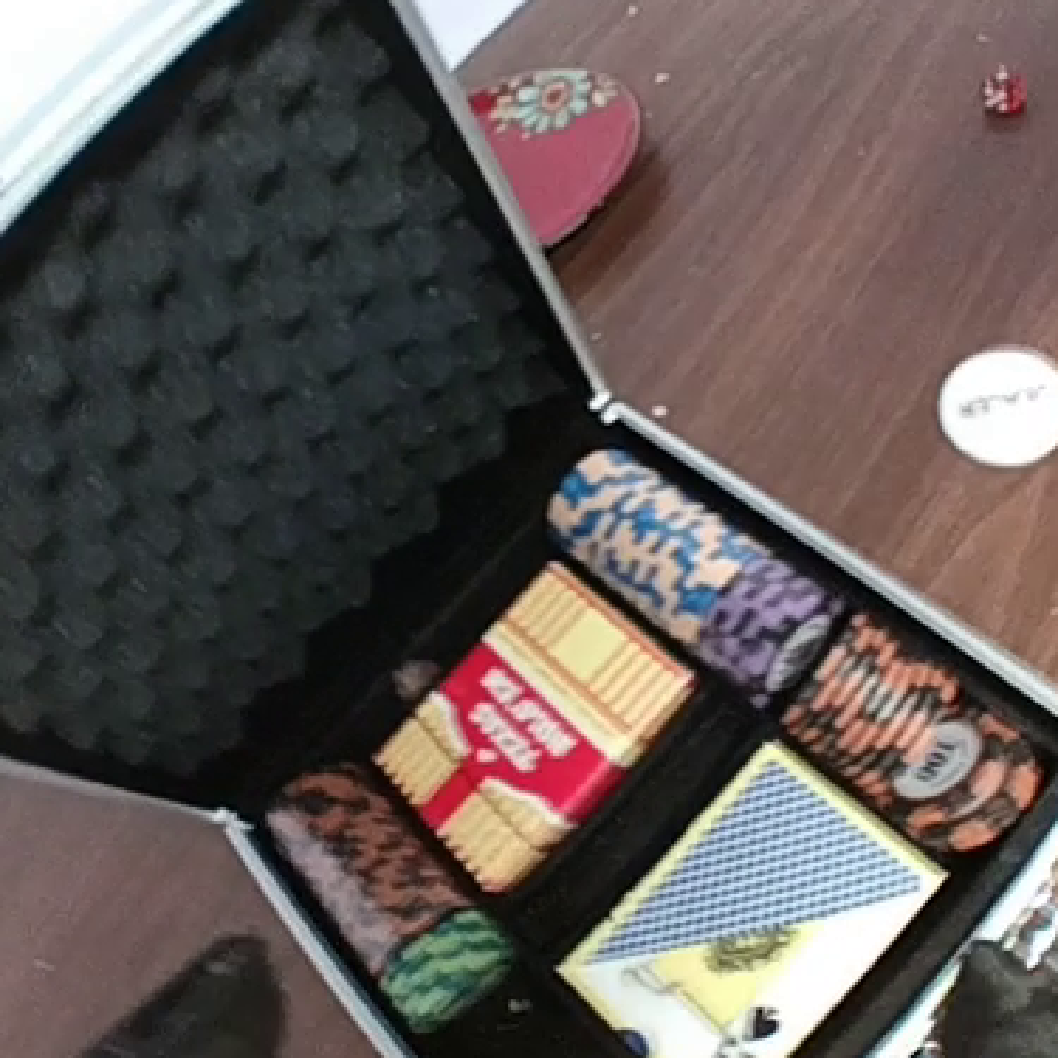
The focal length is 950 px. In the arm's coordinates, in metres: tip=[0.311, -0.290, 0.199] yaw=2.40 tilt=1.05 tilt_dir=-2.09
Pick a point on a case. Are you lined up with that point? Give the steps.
Case: pixel (210, 402)
Where the gripper would land if lowered straight down: (830, 1028)
Error right in the image: about -0.116 m
Error up in the image: about 0.135 m
Image right, in the arm's axes = (cos(yaw), sin(yaw)) = (cos(2.40), sin(2.40)) = (-0.737, 0.675)
Image up, in the arm's axes = (-sin(yaw), cos(yaw)) = (-0.675, -0.737)
Move = error right * image right + error up * image up = -0.116 * (-0.737, 0.675) + 0.135 * (-0.675, -0.737) = (-0.006, -0.178) m
Target = tip + move = (0.311, -0.290) + (-0.006, -0.178) = (0.305, -0.468) m
Length of the move = sqrt((-0.006)^2 + (-0.178)^2) = 0.178 m
Lined up (within 0.02 m)? 0.178 >= 0.02, so no
